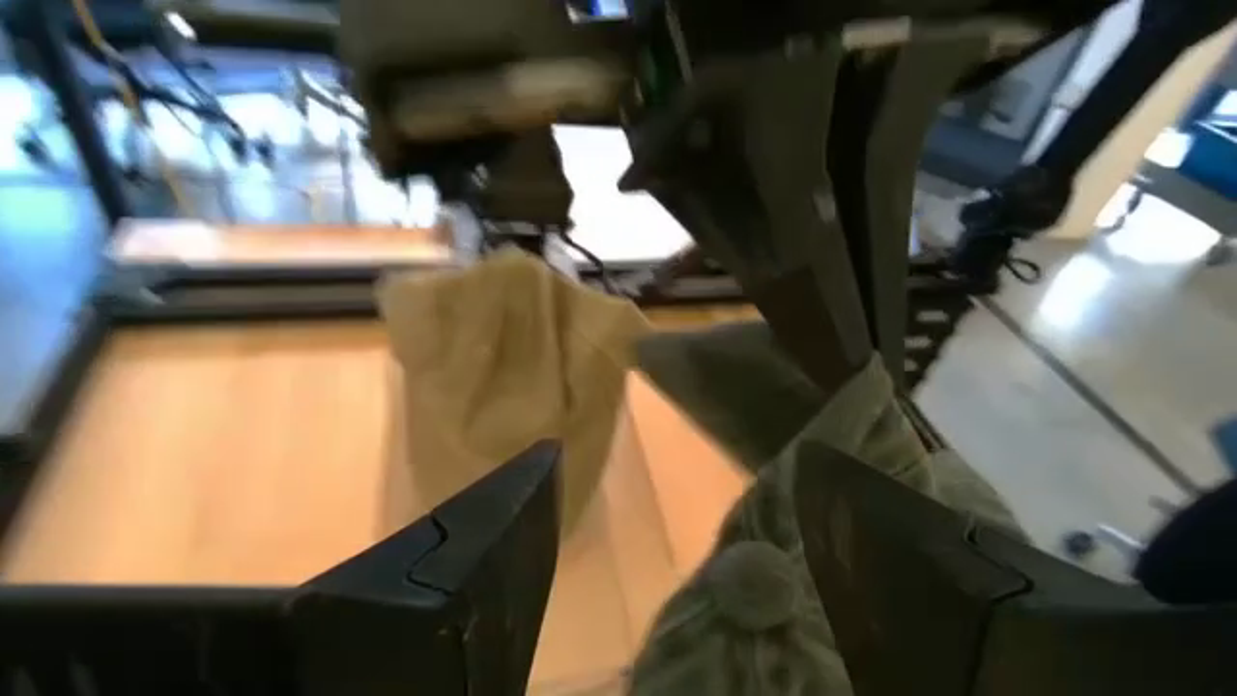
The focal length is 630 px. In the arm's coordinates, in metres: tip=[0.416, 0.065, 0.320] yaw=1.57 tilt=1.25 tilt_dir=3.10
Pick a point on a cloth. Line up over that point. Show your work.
Cloth: at (513, 341)
Going straight down, the gripper lands: below the image
Error right in the image ≈ -0.059 m
Error up in the image ≈ 0.239 m
Image right, in the arm's axes = (cos(yaw), sin(yaw)) = (cos(1.57), sin(1.57)) = (0.001, 1.000)
Image up, in the arm's axes = (-sin(yaw), cos(yaw)) = (-1.000, 0.001)
Move = error right × image right + error up × image up = -0.059 × (0.001, 1.000) + 0.239 × (-1.000, 0.001) = (-0.239, -0.059) m
Target = tip + move = (0.416, 0.065) + (-0.239, -0.059) = (0.177, 0.006) m
Distance to move = √((-0.239)² + (-0.059)²) = 0.246 m
Lined up before moving (within 0.02 m)? 0.246 ≥ 0.02, so no
